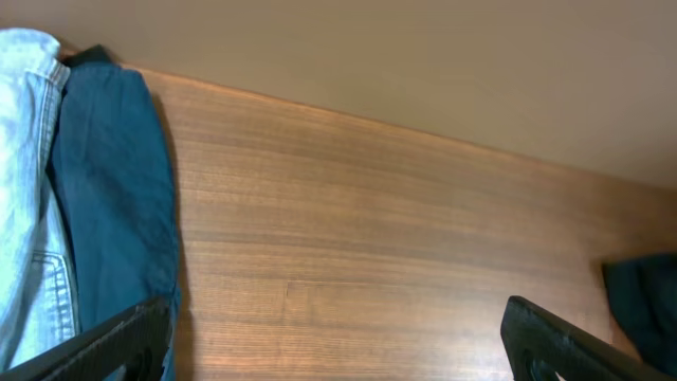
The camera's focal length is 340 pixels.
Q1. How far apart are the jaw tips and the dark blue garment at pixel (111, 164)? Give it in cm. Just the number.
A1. 39.0

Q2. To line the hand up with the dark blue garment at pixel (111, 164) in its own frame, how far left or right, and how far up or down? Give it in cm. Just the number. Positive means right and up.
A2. [-25.6, -6.9]

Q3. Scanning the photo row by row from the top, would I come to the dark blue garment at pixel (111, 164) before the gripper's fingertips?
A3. yes

